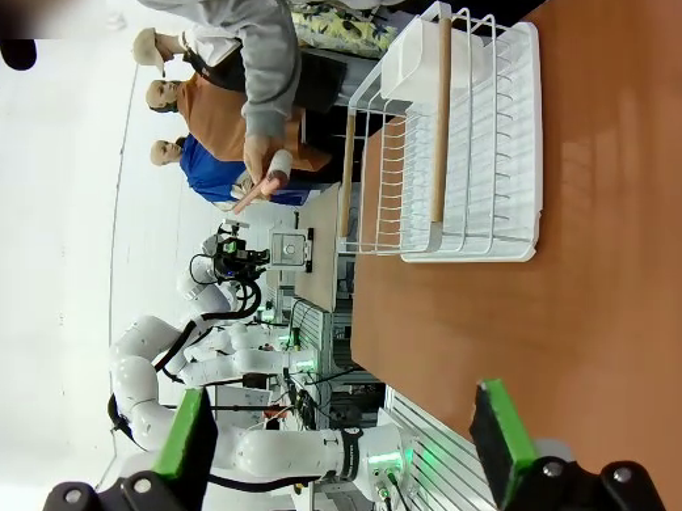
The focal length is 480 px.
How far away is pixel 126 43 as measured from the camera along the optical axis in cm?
328.9

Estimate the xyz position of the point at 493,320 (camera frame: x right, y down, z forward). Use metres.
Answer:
(0.223, 0.094, 0.664)

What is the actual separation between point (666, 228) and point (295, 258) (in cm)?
235.9

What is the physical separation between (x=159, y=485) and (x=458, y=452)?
2.701ft

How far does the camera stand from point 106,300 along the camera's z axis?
10.402 ft

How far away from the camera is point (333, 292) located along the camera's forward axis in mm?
1898

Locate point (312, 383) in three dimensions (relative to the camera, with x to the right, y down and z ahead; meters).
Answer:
(-0.118, 0.529, 1.919)

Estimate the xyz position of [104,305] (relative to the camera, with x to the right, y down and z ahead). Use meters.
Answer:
(-1.730, 0.352, 3.163)

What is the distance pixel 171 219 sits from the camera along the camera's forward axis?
3.321 metres

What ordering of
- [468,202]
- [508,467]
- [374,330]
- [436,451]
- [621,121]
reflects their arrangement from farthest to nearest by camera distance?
[374,330] > [436,451] > [468,202] > [621,121] > [508,467]

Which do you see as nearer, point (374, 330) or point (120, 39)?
point (374, 330)

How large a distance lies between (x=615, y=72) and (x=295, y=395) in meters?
1.998

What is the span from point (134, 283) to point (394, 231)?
8.726 ft

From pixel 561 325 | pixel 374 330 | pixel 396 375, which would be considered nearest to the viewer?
pixel 561 325

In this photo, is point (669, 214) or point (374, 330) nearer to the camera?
point (669, 214)

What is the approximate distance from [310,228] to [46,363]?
7.500 feet

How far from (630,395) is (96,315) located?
11.366ft

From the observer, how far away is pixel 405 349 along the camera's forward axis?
1003 millimetres

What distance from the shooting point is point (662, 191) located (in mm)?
367

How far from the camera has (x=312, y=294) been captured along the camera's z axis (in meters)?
2.281

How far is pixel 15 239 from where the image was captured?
2.992 metres

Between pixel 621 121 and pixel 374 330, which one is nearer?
pixel 621 121

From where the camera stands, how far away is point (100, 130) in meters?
3.199
